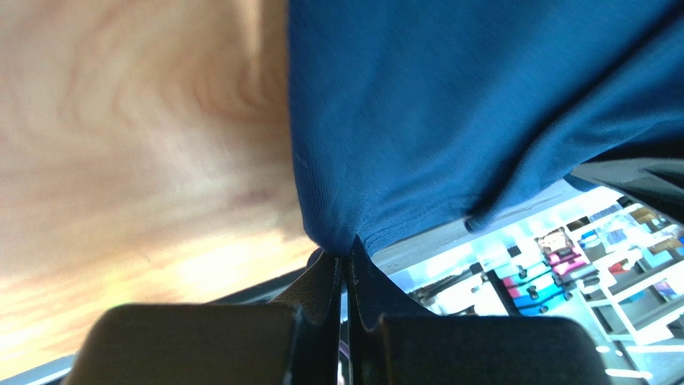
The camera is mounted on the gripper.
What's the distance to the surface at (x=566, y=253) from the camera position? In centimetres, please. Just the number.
318
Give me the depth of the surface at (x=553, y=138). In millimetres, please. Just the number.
153
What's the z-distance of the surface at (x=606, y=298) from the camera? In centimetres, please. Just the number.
299
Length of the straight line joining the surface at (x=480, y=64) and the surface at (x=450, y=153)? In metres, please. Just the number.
0.04
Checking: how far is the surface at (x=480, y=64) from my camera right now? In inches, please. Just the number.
4
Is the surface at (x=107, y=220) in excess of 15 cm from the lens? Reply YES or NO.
NO
